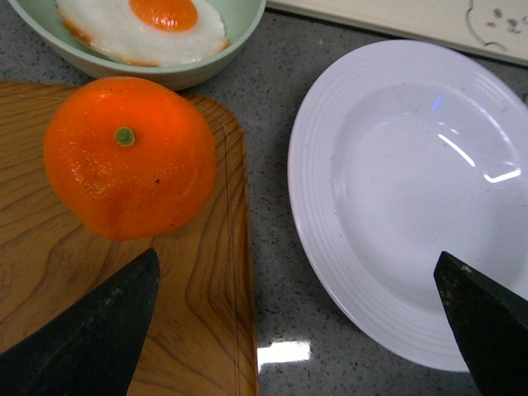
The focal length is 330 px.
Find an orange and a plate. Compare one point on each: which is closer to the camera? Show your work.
Orange: pixel (140, 189), depth ≈ 13.2 cm
Plate: pixel (407, 152), depth ≈ 25.0 cm
Comparison: 13.2 < 25.0
Answer: orange
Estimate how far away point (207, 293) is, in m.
0.18
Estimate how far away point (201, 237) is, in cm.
18.9
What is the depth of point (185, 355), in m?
0.17
